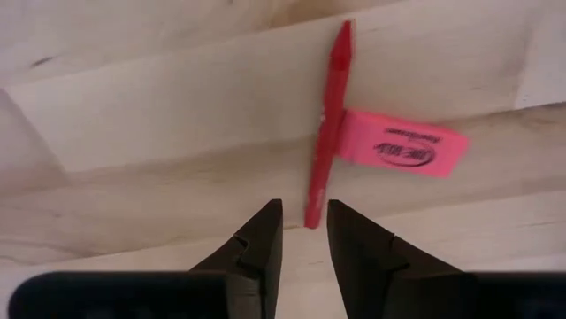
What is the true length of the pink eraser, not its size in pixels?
5.0 cm
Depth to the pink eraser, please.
11.2 cm
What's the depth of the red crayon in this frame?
11.1 cm
